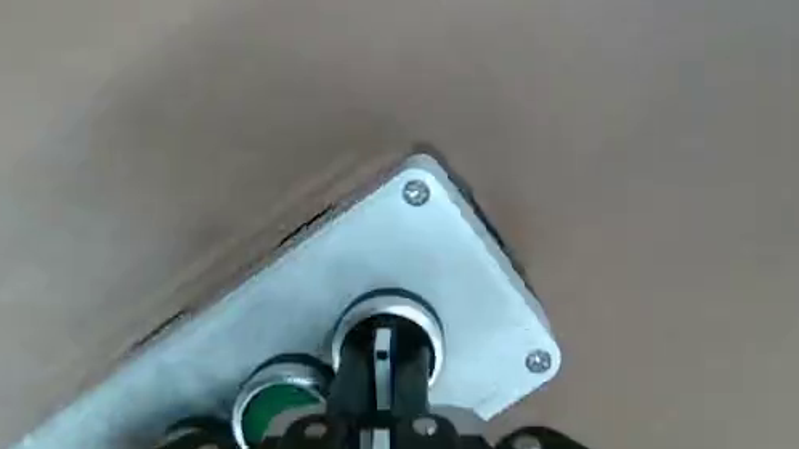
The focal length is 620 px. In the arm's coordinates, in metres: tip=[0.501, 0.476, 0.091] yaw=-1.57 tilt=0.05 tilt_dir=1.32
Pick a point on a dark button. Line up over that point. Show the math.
Dark button: at (381, 329)
Where the gripper would land: (412, 276)
Offset right in the image ≈ -0.003 m
Offset up in the image ≈ 0.010 m, ignoring height (the point only appears below the landing spot because of the viewpoint)
Image right, in the arm's axes = (cos(yaw), sin(yaw)) = (cos(-1.57), sin(-1.57)) = (0.001, -1.000)
Image up, in the arm's axes = (-sin(yaw), cos(yaw)) = (1.000, 0.001)
Move = offset right × image right + offset up × image up = -0.003 × (0.001, -1.000) + 0.010 × (1.000, 0.001) = (0.010, 0.003) m
New position = tip + move = (0.501, 0.476) + (0.010, 0.003) = (0.511, 0.479) m
Length of the move = √(0.010² + 0.003²) = 0.010 m
Lined up already (within 0.02 m)? 0.010 < 0.02, so yes
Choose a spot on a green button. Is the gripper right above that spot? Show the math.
Green button: at (281, 396)
Where the gripper would land: (412, 276)
Offset right in the image ≈ -0.028 m
Offset up in the image ≈ -0.007 m
Image right, in the arm's axes = (cos(yaw), sin(yaw)) = (cos(-1.57), sin(-1.57)) = (0.001, -1.000)
Image up, in the arm's axes = (-sin(yaw), cos(yaw)) = (1.000, 0.001)
Move = offset right × image right + offset up × image up = -0.028 × (0.001, -1.000) + (-0.007) × (1.000, 0.001) = (-0.007, 0.028) m
New position = tip + move = (0.501, 0.476) + (-0.007, 0.028) = (0.494, 0.504) m
Length of the move = √((-0.007)² + 0.028²) = 0.029 m
Lined up (within 0.02 m)? 0.029 ≥ 0.02, so no
